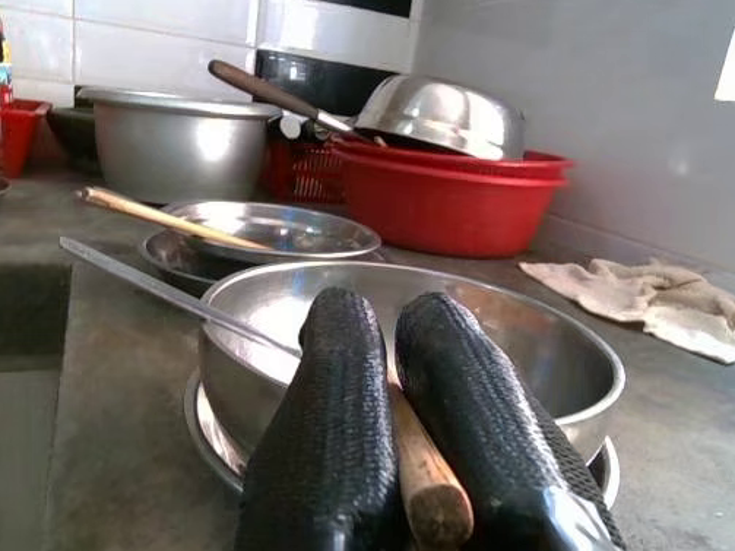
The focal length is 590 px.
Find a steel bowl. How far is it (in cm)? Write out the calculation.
Position in the image: (168, 148)
Edge pixels: (96, 141), (263, 159)
Apparent size = √((263 - 96)² + (159 - 141)²) = 168 px
Real size ≈ 19.4 cm
Distance from the camera = focal length × real size / apparent size = 590 × 19.4 / 168 = 68.1 cm
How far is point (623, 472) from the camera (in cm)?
26.2
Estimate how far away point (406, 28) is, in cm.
107.8
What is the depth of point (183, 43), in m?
0.961
